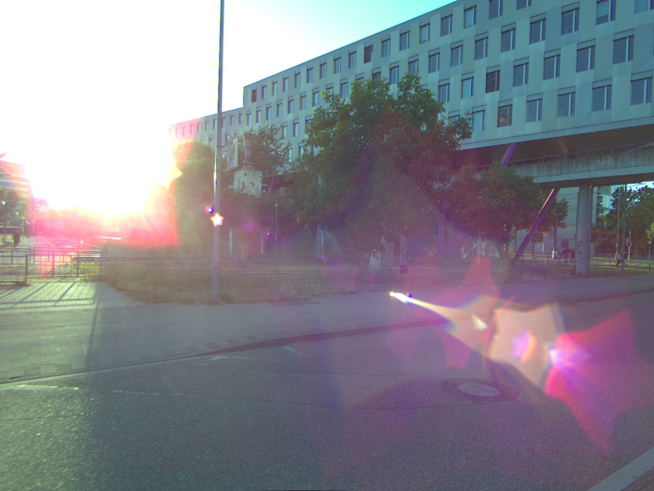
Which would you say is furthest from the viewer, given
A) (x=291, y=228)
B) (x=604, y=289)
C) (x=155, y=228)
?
(x=155, y=228)

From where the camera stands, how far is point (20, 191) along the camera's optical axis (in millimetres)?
71402

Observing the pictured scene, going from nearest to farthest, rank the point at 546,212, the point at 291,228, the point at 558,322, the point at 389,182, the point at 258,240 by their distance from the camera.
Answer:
1. the point at 558,322
2. the point at 389,182
3. the point at 291,228
4. the point at 258,240
5. the point at 546,212

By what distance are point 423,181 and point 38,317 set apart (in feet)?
43.7

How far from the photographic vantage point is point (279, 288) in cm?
1097

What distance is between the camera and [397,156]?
1364cm

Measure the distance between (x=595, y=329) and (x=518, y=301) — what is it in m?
3.17

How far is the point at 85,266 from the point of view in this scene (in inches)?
638

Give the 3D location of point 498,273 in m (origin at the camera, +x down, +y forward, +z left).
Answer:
(1.27, 19.13, -7.94)

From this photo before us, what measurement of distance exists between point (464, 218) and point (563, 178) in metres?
11.4

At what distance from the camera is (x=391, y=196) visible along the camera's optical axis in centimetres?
1329

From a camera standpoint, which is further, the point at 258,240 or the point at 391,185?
the point at 258,240

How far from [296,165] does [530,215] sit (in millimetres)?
45463

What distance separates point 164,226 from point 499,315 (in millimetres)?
36508

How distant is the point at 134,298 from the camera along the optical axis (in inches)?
336

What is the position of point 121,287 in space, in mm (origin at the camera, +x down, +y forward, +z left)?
(1049, 10308, 5421)

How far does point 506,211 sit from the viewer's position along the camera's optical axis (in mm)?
19535

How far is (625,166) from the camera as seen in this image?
2425cm

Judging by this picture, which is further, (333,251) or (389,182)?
(333,251)

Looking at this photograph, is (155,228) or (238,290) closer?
(238,290)

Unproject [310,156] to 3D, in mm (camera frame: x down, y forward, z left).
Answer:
(-3190, 15106, 660)

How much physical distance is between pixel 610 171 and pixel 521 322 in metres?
21.6

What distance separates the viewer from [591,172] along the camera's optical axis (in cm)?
2564
